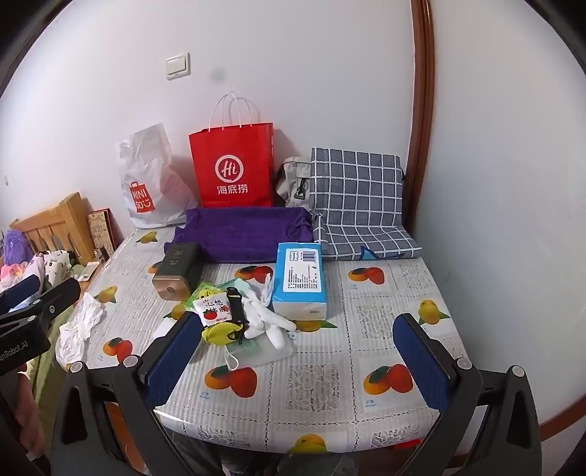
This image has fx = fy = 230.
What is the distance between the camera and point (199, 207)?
69.6cm
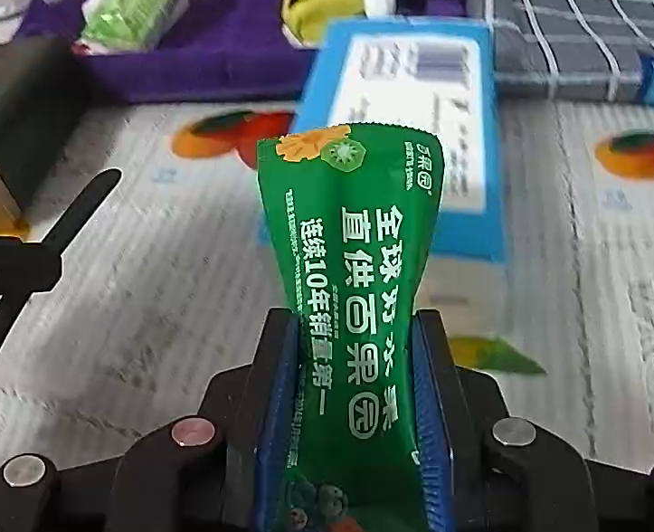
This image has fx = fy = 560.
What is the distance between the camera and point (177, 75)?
32.6cm
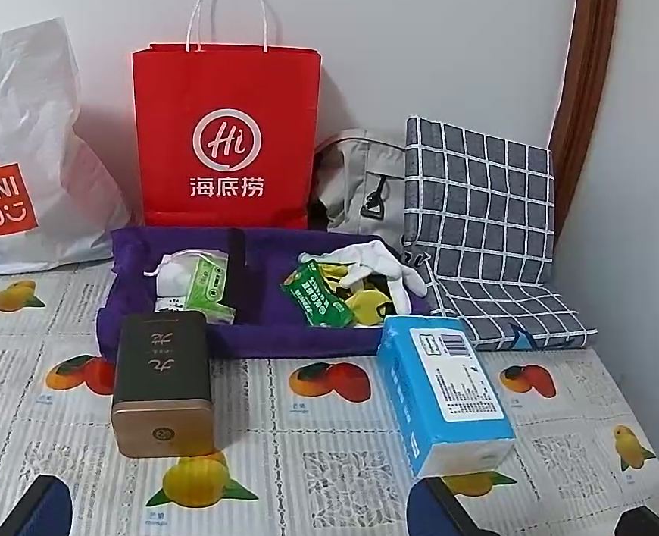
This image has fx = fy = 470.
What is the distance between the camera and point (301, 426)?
40.1cm
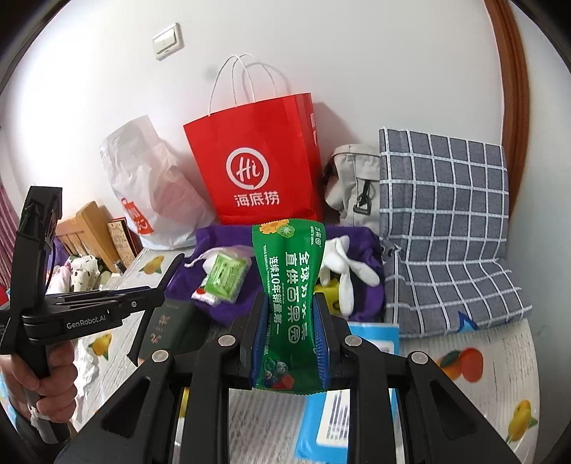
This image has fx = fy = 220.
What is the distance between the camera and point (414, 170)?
27.4cm
